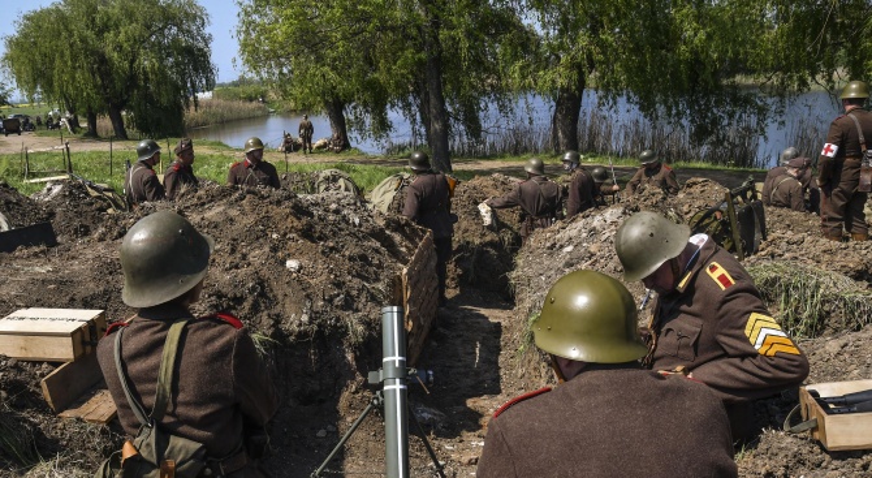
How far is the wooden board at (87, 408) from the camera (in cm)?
472.7
